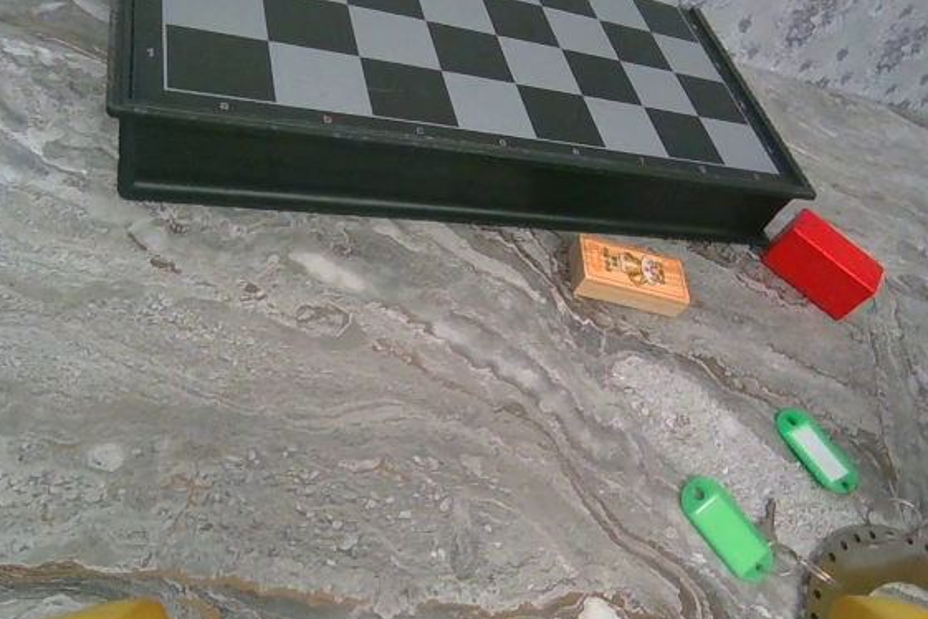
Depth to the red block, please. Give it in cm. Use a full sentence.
Along the camera's viewing axis, the red block is 37.2 centimetres out.
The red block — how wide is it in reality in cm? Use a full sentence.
Width-wise, the red block comes in at 4.0 centimetres.
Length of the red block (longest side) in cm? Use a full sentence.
Tip to tip, the red block measures about 6.1 centimetres.
